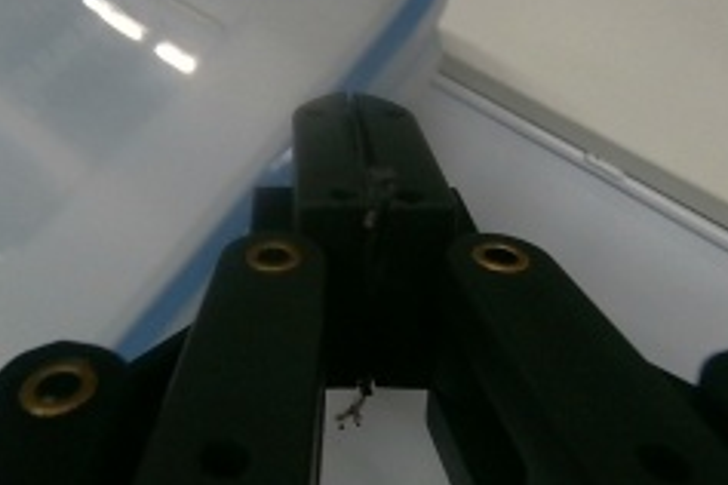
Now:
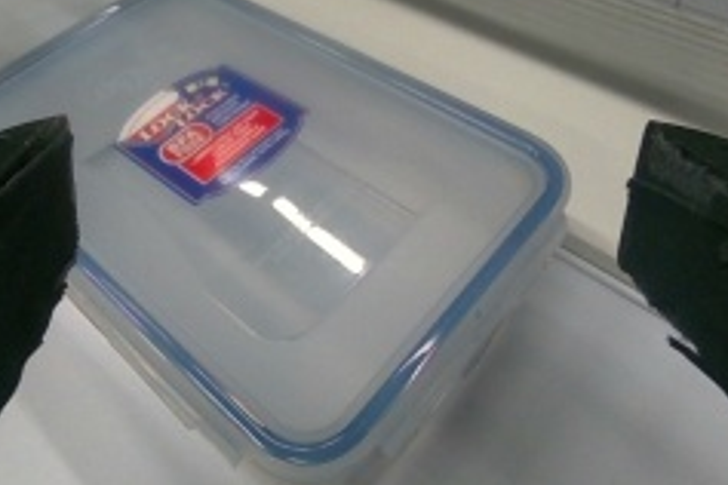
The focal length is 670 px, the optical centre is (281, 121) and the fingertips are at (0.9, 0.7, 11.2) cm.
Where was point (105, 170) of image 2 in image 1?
out of view
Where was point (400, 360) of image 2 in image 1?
[185, 259]
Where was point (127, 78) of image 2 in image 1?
out of view
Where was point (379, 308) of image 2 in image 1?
[154, 180]
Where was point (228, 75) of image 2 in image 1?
out of view
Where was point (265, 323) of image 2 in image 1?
out of view
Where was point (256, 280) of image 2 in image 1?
out of view
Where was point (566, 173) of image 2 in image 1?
out of view
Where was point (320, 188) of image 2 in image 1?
[71, 12]
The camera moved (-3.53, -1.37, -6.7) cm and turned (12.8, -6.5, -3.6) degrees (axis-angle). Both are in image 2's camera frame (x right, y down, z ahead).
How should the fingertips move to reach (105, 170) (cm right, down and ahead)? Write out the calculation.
Same point in image 1: out of view, so can't triangulate
Estimated depth ≈ 21.0 cm
Right of the camera = (x − centre x) × depth / focal length = (105 − 281) × 21.0 / 670 = -5.5 cm
Down from the camera = (y − centre y) × depth / focal length = (170 − 121) × 21.0 / 670 = 1.5 cm
From the fingertips = (right, down, depth) − fingertips = (-5.5, 1.5, 21.0) − (0.9, 0.7, 11.2) = (-6.4, 0.8, 9.8) cm
Between the fingers? no
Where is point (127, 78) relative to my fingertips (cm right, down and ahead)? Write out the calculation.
Same point in image 1: out of view, so can't triangulate
Estimated depth ≈ 24.2 cm
Right of the camera = (x − centre x) × depth / focal length = (127 − 281) × 24.2 / 670 = -5.6 cm
Down from the camera = (y − centre y) × depth / focal length = (78 − 121) × 24.2 / 670 = -1.6 cm
From the fingertips = (right, down, depth) − fingertips = (-5.6, -1.6, 24.2) − (0.9, 0.7, 11.2) = (-6.5, -2.3, 13.0) cm
Between the fingers? no
